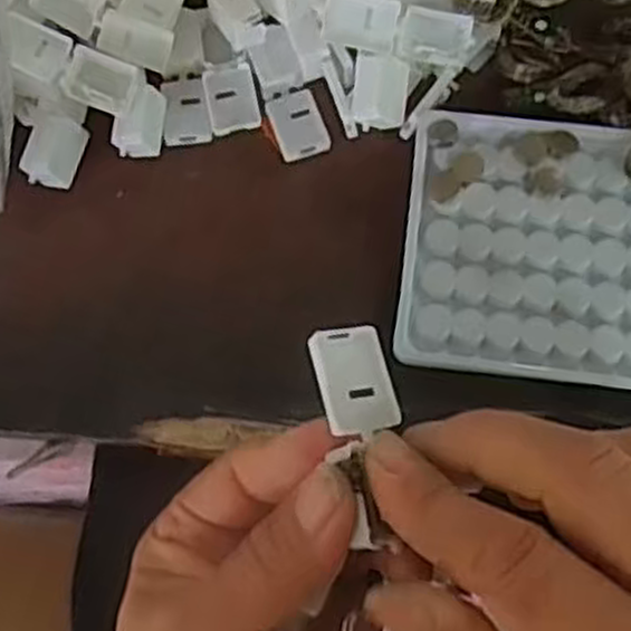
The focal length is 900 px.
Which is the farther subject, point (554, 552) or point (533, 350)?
point (533, 350)

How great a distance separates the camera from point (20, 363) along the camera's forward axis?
33.1cm

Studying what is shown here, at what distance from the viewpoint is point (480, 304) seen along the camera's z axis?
0.313m

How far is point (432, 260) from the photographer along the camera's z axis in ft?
1.044

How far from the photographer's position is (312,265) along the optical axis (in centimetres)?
34.5

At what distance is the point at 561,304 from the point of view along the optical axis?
312 mm

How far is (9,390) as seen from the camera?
328mm

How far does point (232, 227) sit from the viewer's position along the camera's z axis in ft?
1.145

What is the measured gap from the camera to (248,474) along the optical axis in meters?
0.252

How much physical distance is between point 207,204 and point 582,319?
147mm

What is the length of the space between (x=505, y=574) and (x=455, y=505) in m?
0.019

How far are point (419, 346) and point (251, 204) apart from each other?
3.55 inches

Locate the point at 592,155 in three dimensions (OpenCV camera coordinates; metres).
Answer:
(0.100, -0.058, 0.326)

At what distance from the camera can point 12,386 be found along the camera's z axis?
32.9 centimetres

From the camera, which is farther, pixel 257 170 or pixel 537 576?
pixel 257 170

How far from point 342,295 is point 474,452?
13.5 centimetres

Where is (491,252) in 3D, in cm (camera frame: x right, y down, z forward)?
(6.2, -2.2, 31.8)

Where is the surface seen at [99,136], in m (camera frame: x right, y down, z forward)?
(-0.084, -0.070, 0.347)

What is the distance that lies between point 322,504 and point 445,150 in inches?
6.19

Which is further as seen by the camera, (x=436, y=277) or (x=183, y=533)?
(x=436, y=277)

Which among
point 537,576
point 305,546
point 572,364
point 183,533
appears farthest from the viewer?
point 572,364

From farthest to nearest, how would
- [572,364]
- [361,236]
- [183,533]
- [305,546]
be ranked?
1. [361,236]
2. [572,364]
3. [183,533]
4. [305,546]
